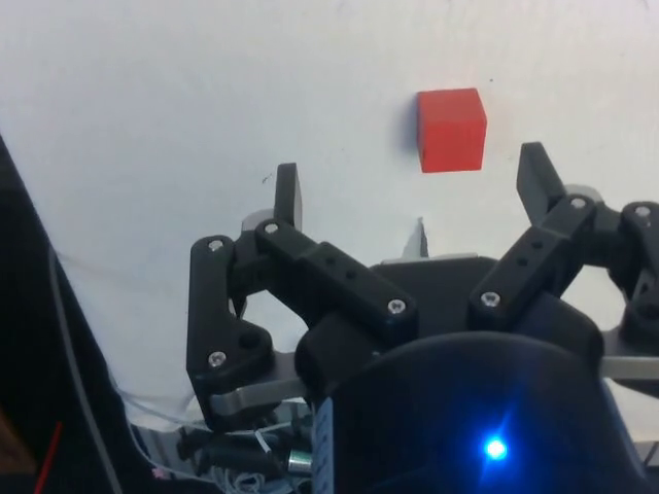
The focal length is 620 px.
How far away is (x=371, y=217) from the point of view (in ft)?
2.008

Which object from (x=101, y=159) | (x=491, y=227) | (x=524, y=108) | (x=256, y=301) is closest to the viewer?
(x=524, y=108)

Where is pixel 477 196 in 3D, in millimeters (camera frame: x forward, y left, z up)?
(594, -138, 59)

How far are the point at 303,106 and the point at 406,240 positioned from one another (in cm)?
17.8

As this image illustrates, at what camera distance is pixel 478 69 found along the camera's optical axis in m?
0.510

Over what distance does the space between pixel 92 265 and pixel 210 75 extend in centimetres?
26.3

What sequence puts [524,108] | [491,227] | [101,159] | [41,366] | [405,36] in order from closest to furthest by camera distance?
1. [405,36]
2. [524,108]
3. [101,159]
4. [491,227]
5. [41,366]

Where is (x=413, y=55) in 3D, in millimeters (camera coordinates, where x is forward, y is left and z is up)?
(502, -65, 162)

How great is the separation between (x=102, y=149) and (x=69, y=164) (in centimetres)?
3.7

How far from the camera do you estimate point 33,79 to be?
0.522 meters

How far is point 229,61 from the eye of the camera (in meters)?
0.508

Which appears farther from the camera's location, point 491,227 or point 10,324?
point 10,324

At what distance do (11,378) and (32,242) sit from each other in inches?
11.48

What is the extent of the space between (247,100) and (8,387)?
3.319 feet

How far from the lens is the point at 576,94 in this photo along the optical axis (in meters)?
0.524

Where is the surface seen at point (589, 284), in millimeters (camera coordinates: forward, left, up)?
(671, -274, -28)

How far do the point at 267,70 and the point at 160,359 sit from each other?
406 millimetres

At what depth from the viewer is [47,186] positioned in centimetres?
59.6

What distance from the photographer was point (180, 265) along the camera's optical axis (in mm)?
659

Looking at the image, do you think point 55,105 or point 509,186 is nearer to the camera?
point 55,105

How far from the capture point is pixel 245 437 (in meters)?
0.894

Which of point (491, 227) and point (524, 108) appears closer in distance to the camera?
point (524, 108)

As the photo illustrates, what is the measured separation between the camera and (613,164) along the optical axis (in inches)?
22.45
